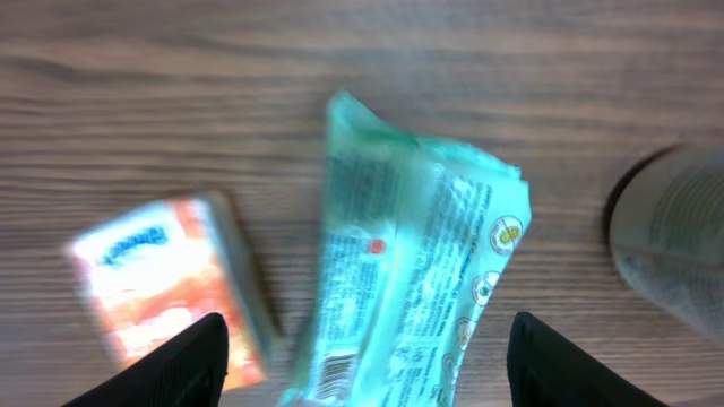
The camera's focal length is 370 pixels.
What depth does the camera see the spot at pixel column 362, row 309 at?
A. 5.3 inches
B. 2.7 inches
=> A.
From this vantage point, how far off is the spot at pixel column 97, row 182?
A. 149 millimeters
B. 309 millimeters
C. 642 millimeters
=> A.
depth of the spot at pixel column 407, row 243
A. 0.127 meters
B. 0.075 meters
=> A.
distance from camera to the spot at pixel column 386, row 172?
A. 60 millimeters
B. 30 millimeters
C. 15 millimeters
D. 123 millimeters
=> D.
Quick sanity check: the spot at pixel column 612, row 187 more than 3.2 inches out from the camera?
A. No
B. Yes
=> B.
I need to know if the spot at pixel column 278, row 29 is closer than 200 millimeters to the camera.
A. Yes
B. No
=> A.
